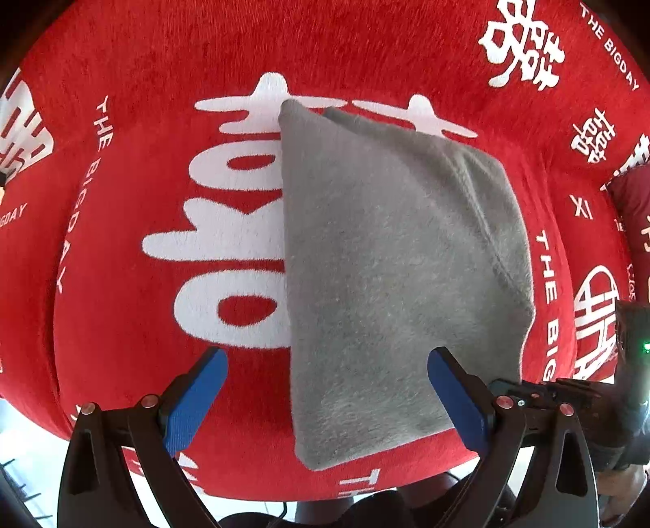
What distance is there between pixel column 339, row 222 and pixel column 399, row 142 (inches)? Reply in plain English.
~4.6 in
How much distance separates the camera from the small grey fleece garment at pixel column 389, row 267 (inches)? Reply in plain English.
Roughly 7.2 in from the viewpoint.
Please report the distance between the lens and the red cloth at pixel column 133, row 171. [inches] Reply in plain English.
Its depth is about 8.2 in.
How much is the distance from the small grey fleece garment at pixel column 389, row 267 to the red cloth at pixel column 133, row 171 (inches)? Reply in plain English.
About 11.6 in apart.
what depth is pixel column 114, row 251 at
[inches] Reply in plain English.
About 7.3 in.
How do pixel column 399, row 142 and pixel column 339, row 222 compare, which is closer to the camera? Reply in plain English.
Pixel column 339, row 222, I think.
how far apart pixel column 114, row 251 and pixel column 393, row 405
[inches] Reply in plain English.
My estimate is 11.3 in.
